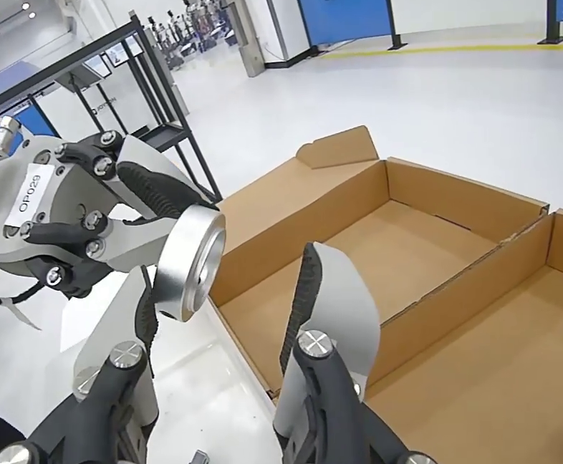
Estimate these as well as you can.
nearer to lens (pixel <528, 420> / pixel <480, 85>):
pixel <528, 420>
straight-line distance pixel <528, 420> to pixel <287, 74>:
15 ft
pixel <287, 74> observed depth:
14 ft
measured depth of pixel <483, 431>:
1 ft
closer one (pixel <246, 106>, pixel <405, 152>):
pixel <405, 152>
